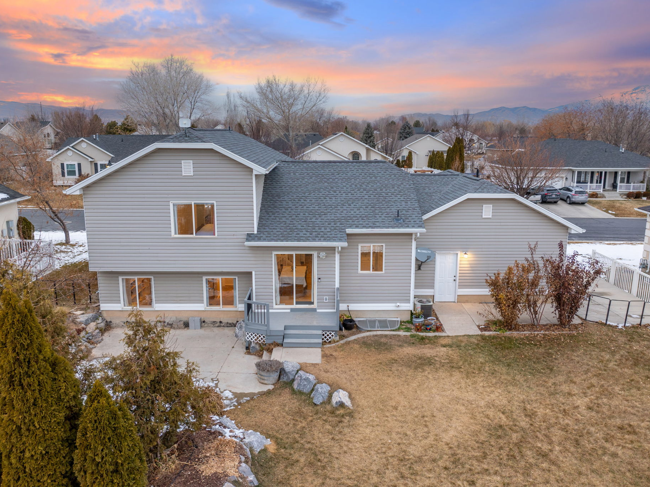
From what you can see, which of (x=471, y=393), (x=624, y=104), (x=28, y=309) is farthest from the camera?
(x=624, y=104)

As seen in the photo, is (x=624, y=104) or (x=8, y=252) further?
(x=624, y=104)

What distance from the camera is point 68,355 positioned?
855 centimetres

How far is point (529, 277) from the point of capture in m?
17.0

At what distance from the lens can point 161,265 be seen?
15077 millimetres

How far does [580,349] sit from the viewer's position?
13.8 metres

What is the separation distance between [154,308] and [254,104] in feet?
176

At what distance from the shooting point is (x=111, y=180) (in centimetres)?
1445

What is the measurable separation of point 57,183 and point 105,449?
50.4 m

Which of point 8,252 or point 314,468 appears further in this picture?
point 8,252

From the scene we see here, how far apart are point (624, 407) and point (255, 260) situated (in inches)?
436

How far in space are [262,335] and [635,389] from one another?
1048cm

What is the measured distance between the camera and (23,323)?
21.2 ft

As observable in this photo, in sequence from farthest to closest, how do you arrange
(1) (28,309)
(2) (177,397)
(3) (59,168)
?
(3) (59,168), (2) (177,397), (1) (28,309)

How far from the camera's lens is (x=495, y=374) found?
12.5 meters

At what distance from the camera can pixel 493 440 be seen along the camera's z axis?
9695 mm

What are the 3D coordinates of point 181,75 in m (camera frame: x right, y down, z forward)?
(-22.19, -26.01, 68.31)

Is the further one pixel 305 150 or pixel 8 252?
pixel 305 150

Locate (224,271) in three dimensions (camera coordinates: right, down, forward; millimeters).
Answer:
(-3509, 988, 15521)

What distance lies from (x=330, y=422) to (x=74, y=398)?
18.3ft

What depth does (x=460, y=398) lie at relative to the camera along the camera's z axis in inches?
444

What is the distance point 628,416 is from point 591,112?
68.5m

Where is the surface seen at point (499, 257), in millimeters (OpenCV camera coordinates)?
(6753, 539, 17319)
